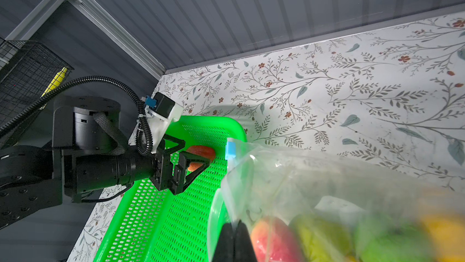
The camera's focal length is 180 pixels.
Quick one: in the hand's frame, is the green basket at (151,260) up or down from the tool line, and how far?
down by 34 centimeters

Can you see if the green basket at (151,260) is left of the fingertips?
yes

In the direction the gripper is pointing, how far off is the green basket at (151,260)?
18 centimeters

